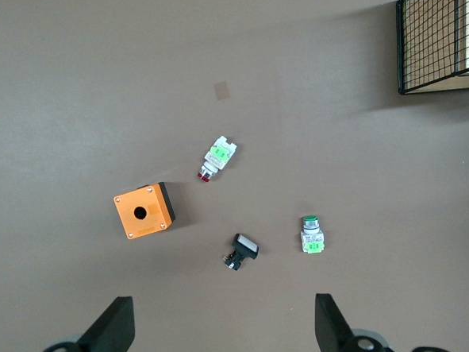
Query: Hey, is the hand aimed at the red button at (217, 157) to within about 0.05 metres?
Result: no
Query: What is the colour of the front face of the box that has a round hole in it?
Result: The front face of the box is orange.
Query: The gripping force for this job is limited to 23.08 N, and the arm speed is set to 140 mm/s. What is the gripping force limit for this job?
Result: The gripping force limit for this job is 23.08 N.
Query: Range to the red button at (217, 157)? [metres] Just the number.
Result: 0.533
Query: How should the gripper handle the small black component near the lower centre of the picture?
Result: The gripper should close gently on the opposite sides of its body and avoid pressing on its protruding parts.
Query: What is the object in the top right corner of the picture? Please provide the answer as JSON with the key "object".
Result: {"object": "wire mesh basket"}
